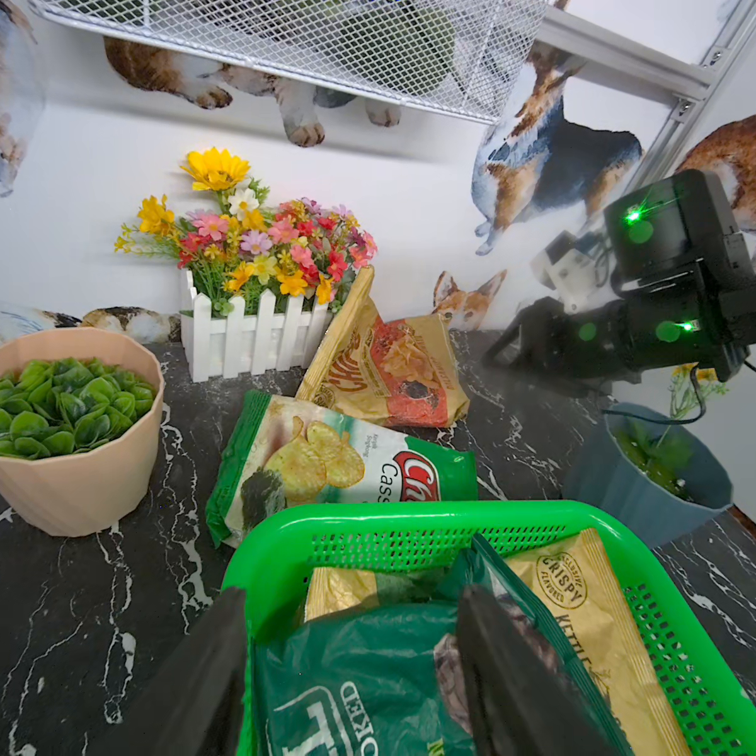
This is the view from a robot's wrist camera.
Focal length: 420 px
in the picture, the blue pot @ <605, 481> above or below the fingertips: Above.
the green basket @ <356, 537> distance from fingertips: 253 mm.
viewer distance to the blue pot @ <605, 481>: 453 mm.
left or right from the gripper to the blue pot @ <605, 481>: Right.
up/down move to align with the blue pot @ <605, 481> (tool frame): 217 mm down.
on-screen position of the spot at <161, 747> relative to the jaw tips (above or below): Below.
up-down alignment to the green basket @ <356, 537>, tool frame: 176 mm down.
